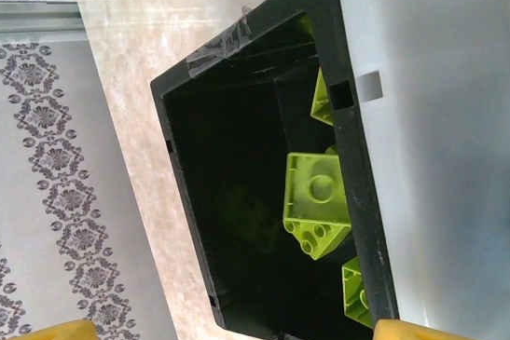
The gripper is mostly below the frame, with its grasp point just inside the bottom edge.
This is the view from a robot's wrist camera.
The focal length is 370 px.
TCP lateral offset to the black container @ (214,157) (inches; count right as positive) = -0.4
depth reading for the black container @ (214,157) (inches) = 8.0
the black container @ (214,157) vertical offset from gripper line, gripper frame (inches; positive means down) = -0.2
